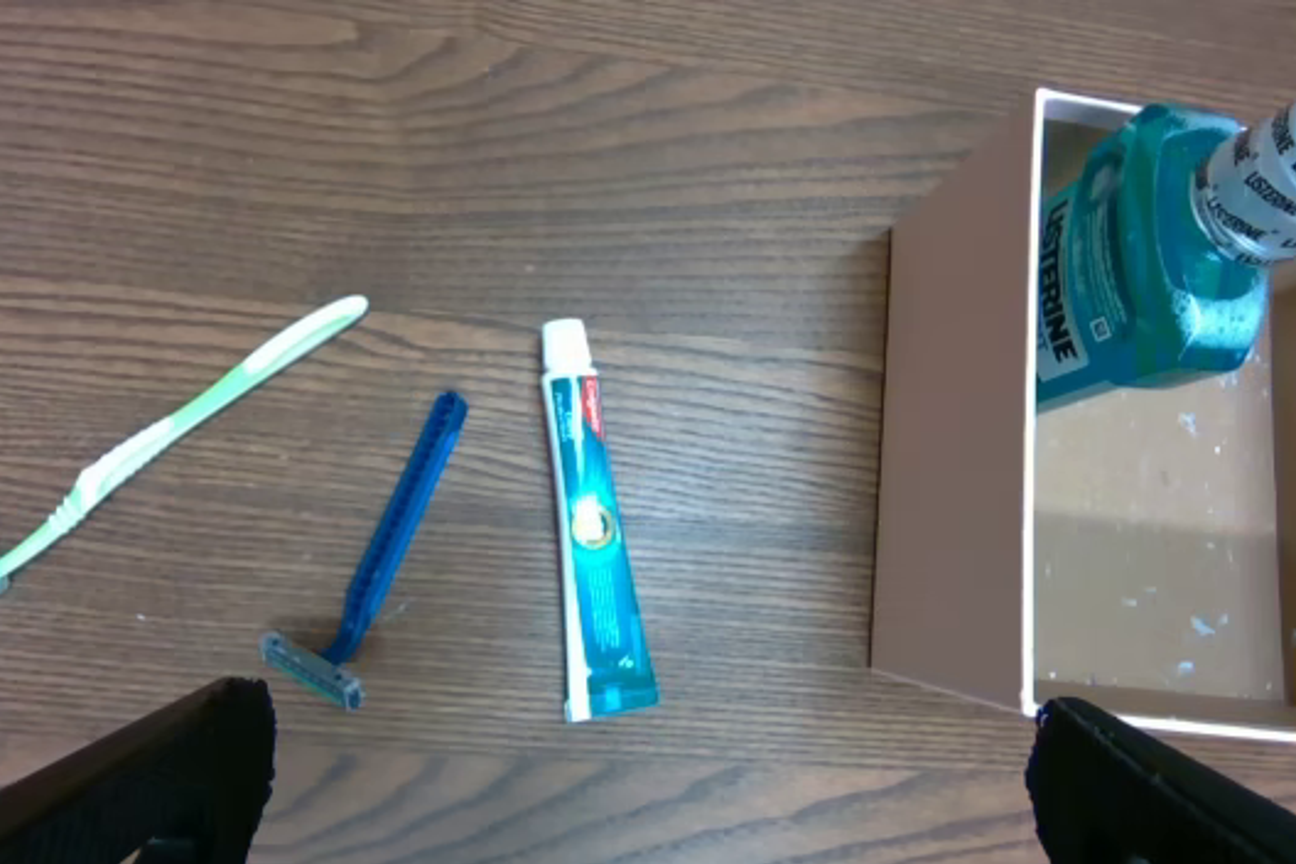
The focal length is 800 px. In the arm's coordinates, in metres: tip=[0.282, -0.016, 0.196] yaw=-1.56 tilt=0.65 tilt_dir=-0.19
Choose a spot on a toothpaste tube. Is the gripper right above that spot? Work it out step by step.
Toothpaste tube: pixel (609, 673)
Going straight down, the gripper lands at: (565, 635)
Offset right in the picture ≈ 0.016 m
Offset up in the picture ≈ -0.014 m
Picture right, in the arm's axes = (cos(yaw), sin(yaw)) = (cos(-1.56), sin(-1.56)) = (0.011, -1.000)
Picture up, in the arm's axes = (-sin(yaw), cos(yaw)) = (1.000, 0.011)
Move = offset right · picture right + offset up · picture up = 0.016 · (0.011, -1.000) + (-0.014) · (1.000, 0.011) = (-0.014, -0.016) m
Goal = tip + move = (0.282, -0.016) + (-0.014, -0.016) = (0.268, -0.032) m
Length of the move = √((-0.014)² + (-0.016)²) = 0.021 m
Lined up (within 0.02 m)? 0.021 ≥ 0.02, so no
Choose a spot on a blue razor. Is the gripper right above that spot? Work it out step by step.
Blue razor: pixel (320, 671)
Going straight down, the gripper lands at: (565, 635)
Offset right in the picture ≈ -0.082 m
Offset up in the picture ≈ -0.012 m
Picture right, in the arm's axes = (cos(yaw), sin(yaw)) = (cos(-1.56), sin(-1.56)) = (0.011, -1.000)
Picture up, in the arm's axes = (-sin(yaw), cos(yaw)) = (1.000, 0.011)
Move = offset right · picture right + offset up · picture up = -0.082 · (0.011, -1.000) + (-0.012) · (1.000, 0.011) = (-0.013, 0.082) m
Goal = tip + move = (0.282, -0.016) + (-0.013, 0.082) = (0.269, 0.066) m
Length of the move = √((-0.013)² + 0.082²) = 0.083 m
Lined up (within 0.02 m)? 0.083 ≥ 0.02, so no
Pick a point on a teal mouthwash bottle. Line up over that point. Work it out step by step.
Teal mouthwash bottle: pixel (1203, 197)
Going straight down, the gripper lands at: (565, 635)
Offset right in the picture ≈ 0.146 m
Offset up in the picture ≈ 0.110 m
Picture right, in the arm's axes = (cos(yaw), sin(yaw)) = (cos(-1.56), sin(-1.56)) = (0.011, -1.000)
Picture up, in the arm's axes = (-sin(yaw), cos(yaw)) = (1.000, 0.011)
Move = offset right · picture right + offset up · picture up = 0.146 · (0.011, -1.000) + 0.110 · (1.000, 0.011) = (0.112, -0.145) m
Goal = tip + move = (0.282, -0.016) + (0.112, -0.145) = (0.394, -0.161) m
Length of the move = √(0.112² + (-0.145)²) = 0.183 m
Lined up to begin with (within 0.02 m)? 0.183 ≥ 0.02, so no
